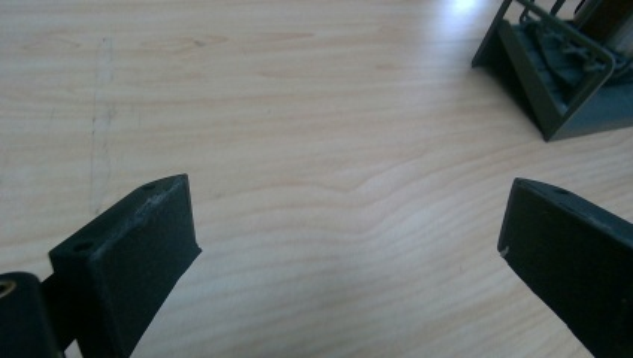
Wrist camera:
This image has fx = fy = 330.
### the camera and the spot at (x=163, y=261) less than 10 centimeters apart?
Yes.

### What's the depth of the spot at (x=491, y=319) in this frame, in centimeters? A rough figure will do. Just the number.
14

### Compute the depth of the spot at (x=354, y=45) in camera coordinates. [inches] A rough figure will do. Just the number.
11

